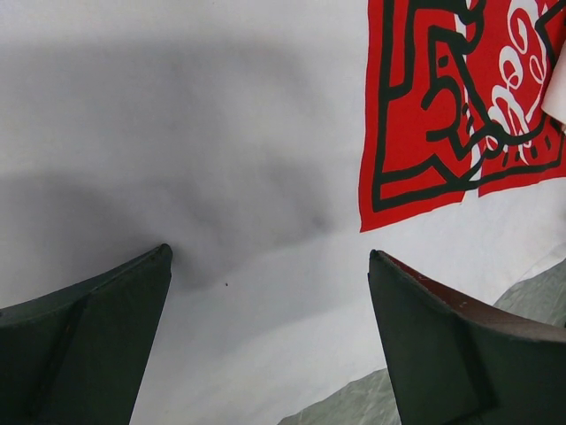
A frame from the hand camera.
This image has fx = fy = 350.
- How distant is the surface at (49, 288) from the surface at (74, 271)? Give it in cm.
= 1.0
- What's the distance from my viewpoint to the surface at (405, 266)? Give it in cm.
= 12.1
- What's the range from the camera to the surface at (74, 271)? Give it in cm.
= 13.6
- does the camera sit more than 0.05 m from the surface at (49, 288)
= Yep
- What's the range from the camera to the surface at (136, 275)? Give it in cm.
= 11.5
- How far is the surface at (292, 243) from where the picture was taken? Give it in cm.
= 18.8
